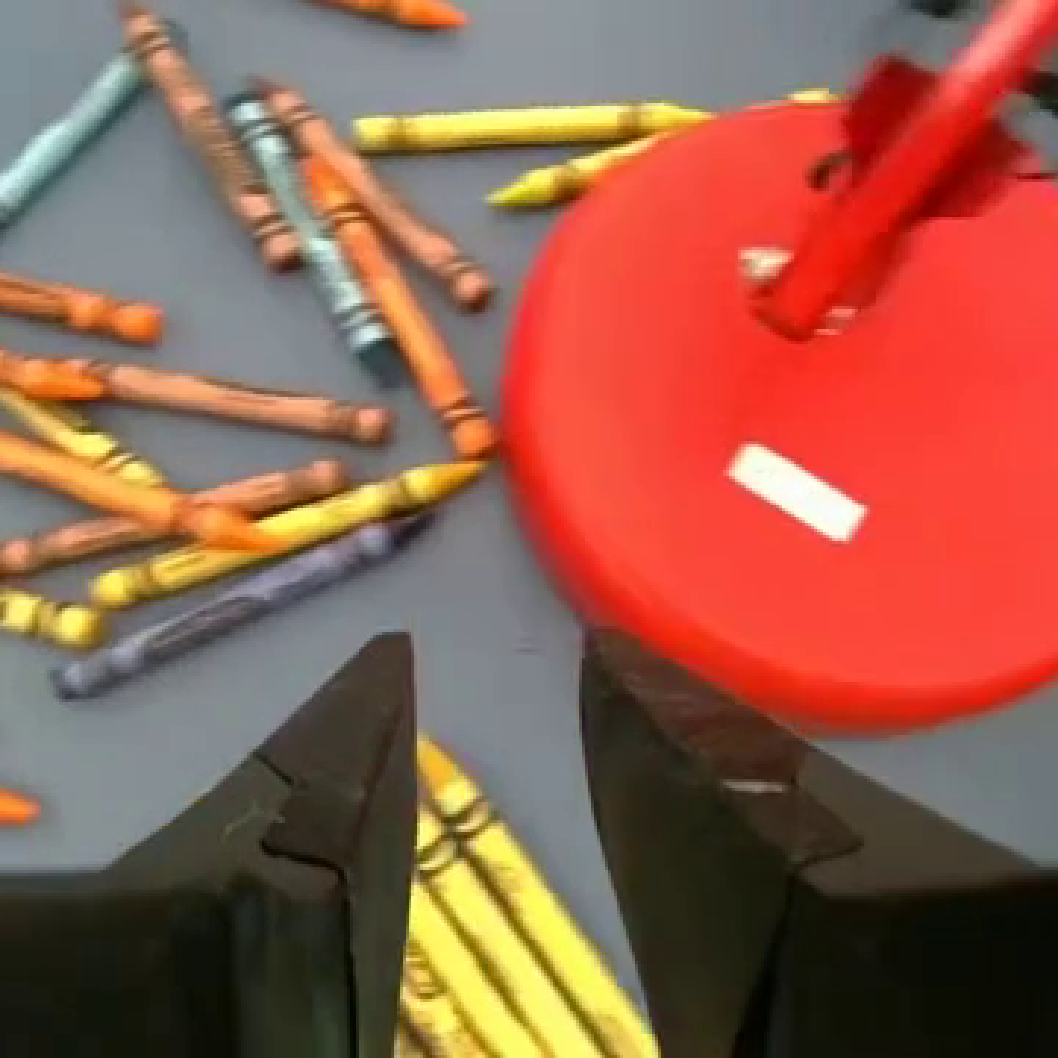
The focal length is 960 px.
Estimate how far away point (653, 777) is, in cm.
8.0
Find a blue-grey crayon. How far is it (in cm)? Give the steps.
Pixel: (377, 542)
Edge pixels: (58, 689), (433, 514)
Span in pixels = √((433 - 58)² + (689 - 514)²) = 414 px
Real span ≈ 9.2 cm
Distance from the camera = focal length · real span / span in pixels = 960 · 9.2 / 414 = 21.3 cm
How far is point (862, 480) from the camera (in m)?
0.196
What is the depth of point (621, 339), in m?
0.208
